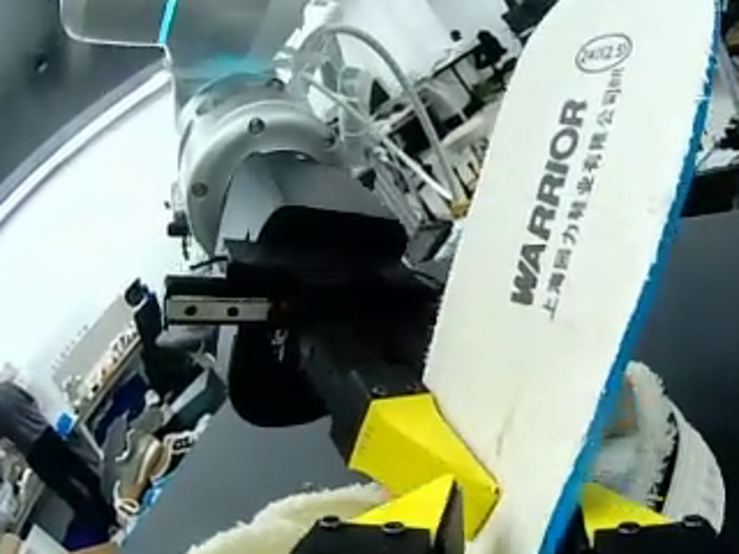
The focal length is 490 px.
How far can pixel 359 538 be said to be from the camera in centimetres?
8.2

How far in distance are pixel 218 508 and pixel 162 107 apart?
4917 mm

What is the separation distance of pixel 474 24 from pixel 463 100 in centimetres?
118.2

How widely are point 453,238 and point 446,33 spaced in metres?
4.984

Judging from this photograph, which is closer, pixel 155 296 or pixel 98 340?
pixel 155 296

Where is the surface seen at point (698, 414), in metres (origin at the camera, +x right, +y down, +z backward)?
(0.130, 0.056, -0.159)

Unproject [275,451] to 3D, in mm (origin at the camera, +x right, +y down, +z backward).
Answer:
(-88, 147, -403)

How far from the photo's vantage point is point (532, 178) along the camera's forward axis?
113 mm

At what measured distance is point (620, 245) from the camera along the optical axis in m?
0.085

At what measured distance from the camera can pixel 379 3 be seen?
5.441 metres

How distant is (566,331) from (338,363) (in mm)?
70

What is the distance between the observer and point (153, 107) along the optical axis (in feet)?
14.488

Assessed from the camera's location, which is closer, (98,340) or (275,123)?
(275,123)

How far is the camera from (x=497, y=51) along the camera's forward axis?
6127mm

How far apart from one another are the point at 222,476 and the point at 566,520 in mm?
430

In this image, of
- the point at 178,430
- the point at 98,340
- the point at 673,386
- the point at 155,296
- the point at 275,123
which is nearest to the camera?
the point at 673,386

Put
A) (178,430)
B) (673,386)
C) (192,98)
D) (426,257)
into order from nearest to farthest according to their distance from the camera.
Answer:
1. (673,386)
2. (192,98)
3. (178,430)
4. (426,257)

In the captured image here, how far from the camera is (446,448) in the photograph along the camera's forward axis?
11.5 cm

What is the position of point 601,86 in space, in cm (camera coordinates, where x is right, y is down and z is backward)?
(5.1, -4.6, -9.8)

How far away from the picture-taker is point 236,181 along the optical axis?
22.0cm

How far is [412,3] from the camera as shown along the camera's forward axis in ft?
18.257

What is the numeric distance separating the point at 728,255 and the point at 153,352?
3.765 meters

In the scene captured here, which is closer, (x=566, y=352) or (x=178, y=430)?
(x=566, y=352)
